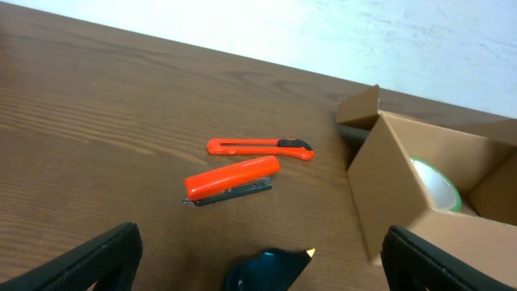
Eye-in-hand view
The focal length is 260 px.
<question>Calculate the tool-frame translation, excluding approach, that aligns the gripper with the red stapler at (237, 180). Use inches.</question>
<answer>0.9 inches to the left / 3.1 inches down</answer>
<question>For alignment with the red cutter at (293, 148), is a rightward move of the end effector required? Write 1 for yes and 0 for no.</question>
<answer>1</answer>
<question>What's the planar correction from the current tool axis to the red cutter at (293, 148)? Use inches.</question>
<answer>1.8 inches to the right / 3.5 inches down</answer>
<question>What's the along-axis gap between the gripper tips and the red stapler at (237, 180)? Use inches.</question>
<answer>6.2 inches</answer>
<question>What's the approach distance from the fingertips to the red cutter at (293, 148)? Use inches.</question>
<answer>10.0 inches</answer>
